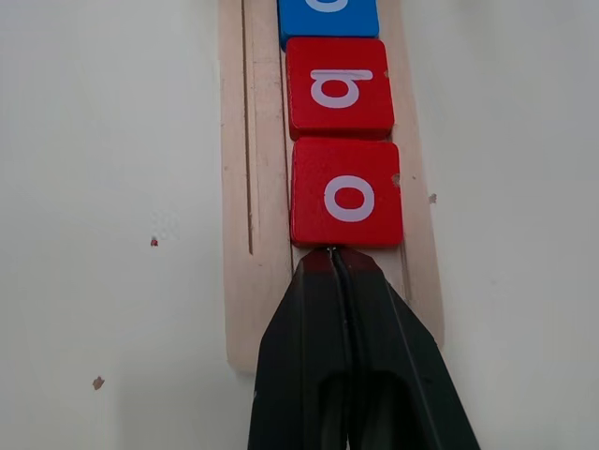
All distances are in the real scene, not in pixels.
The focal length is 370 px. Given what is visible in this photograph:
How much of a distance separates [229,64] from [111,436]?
10.3cm

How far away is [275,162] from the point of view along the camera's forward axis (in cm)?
9.8

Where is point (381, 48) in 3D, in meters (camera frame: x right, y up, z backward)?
(0.024, 0.049, -0.101)

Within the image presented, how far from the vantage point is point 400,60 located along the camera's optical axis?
108 millimetres

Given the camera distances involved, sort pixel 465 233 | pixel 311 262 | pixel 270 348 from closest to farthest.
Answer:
pixel 270 348 → pixel 311 262 → pixel 465 233

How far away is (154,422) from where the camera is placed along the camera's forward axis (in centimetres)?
9.2

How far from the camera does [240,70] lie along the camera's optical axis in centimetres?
10.4

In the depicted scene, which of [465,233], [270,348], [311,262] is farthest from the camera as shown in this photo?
[465,233]

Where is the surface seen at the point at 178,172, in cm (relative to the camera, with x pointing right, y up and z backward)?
(-3.3, 1.5, -10.4)

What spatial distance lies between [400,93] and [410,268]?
1.96 inches

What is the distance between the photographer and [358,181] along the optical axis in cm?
9.3

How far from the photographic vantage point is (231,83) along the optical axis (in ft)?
0.343

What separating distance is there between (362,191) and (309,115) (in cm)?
2.4

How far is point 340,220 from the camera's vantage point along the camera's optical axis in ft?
0.297

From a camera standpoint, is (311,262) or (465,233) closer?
(311,262)

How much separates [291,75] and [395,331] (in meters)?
0.069

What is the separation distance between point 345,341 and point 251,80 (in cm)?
7.6

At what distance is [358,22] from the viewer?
10.2 centimetres

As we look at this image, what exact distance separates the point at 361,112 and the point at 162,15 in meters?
0.071

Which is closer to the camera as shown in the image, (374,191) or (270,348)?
(270,348)

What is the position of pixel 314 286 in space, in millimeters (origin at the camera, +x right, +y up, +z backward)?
(4, -13, -76)

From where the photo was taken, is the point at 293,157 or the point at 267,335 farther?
the point at 293,157

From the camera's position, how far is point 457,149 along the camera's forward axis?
0.375 ft
